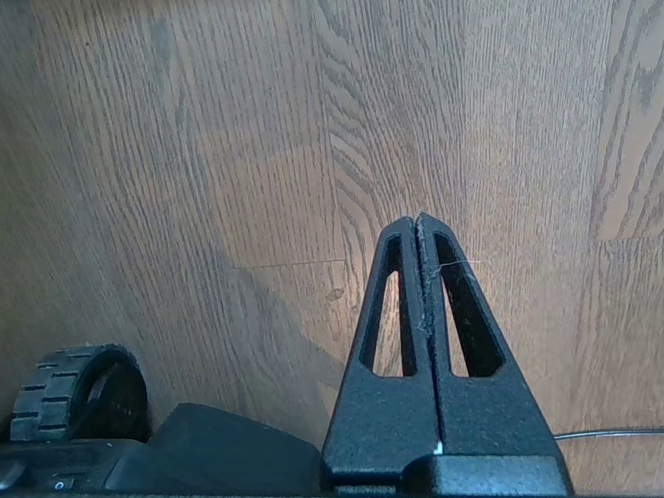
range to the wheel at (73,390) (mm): 449
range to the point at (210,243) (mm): 486
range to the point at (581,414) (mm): 520
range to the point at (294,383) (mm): 546
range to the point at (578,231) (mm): 435
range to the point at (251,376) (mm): 548
